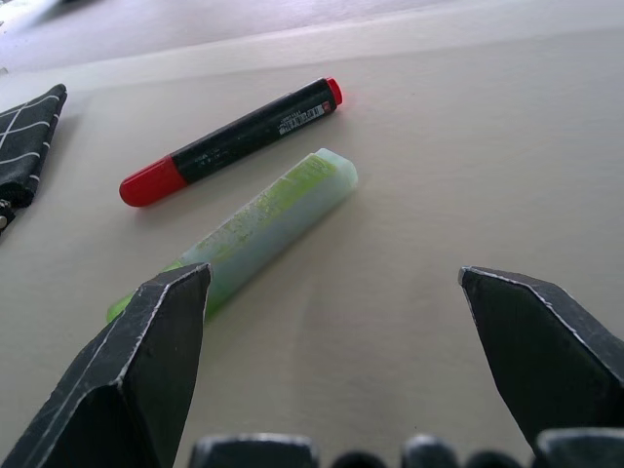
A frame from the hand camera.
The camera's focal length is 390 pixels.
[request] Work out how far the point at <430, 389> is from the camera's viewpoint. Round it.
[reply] Approximately 10cm
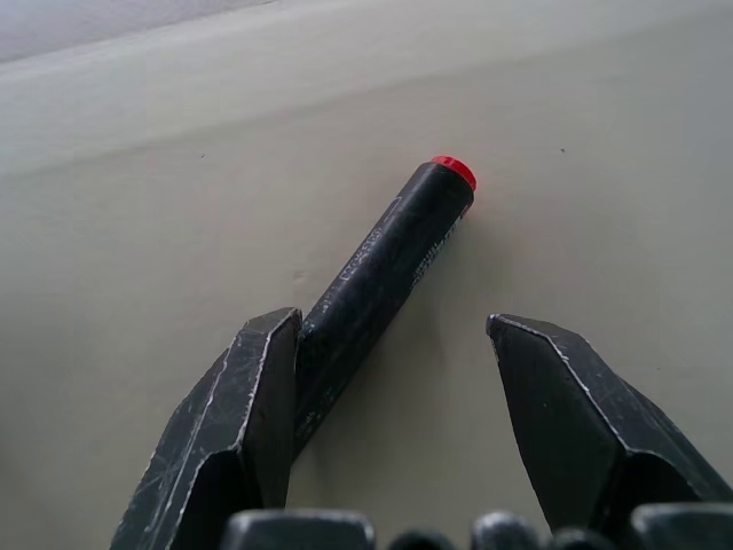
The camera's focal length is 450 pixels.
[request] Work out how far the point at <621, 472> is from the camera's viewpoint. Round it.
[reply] Approximately 6cm
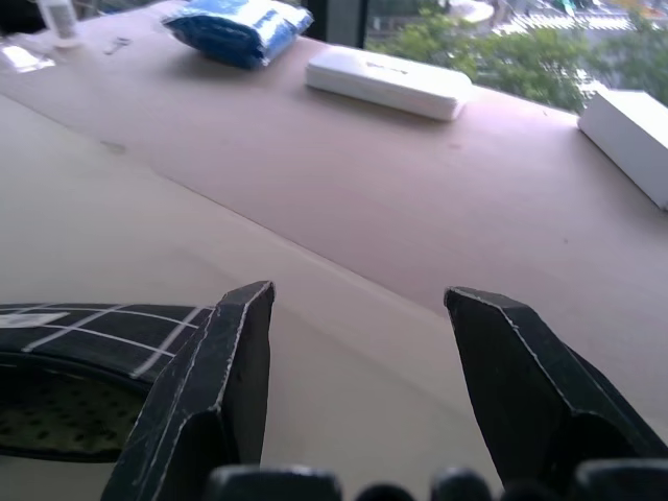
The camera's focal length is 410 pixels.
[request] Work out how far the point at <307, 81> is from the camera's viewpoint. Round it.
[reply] Approximately 47cm
